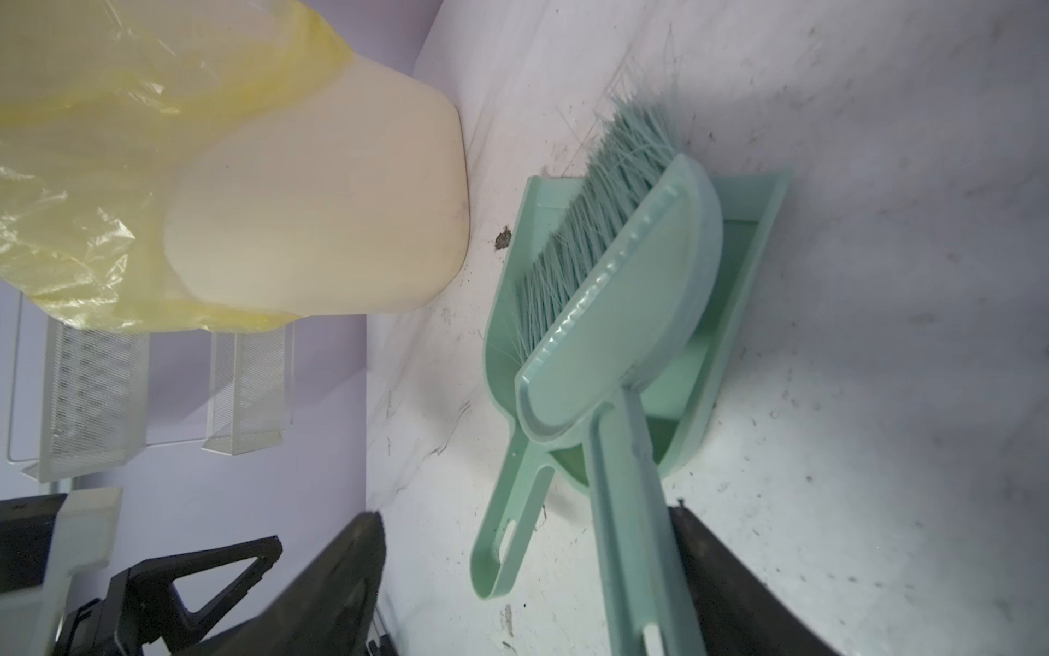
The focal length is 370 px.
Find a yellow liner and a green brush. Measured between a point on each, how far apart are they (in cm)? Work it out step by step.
Yellow liner: pixel (104, 186), depth ≈ 18.9 cm
Green brush: pixel (624, 267), depth ≈ 13.8 cm
Gap across the image ≈ 25.6 cm
Depth gap = 18.9 - 13.8 = 5.1 cm
Distance = √(gap across the image² + depth gap²) = √(25.6² + 5.1²) = 26.1 cm
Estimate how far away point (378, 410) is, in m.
0.602
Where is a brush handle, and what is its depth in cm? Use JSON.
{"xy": [630, 540], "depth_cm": 8.7}
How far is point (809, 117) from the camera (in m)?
0.114
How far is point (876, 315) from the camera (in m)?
0.101
